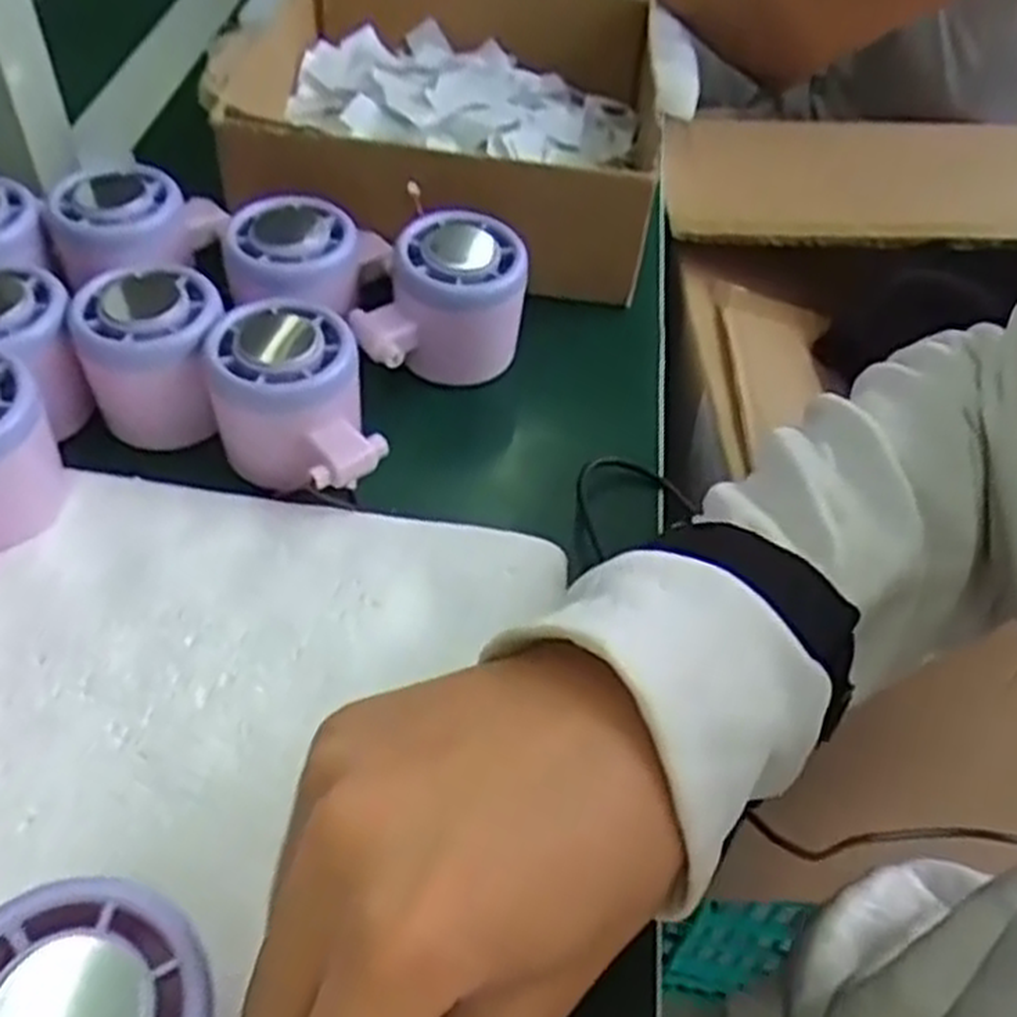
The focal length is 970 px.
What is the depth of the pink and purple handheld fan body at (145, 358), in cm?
38.5
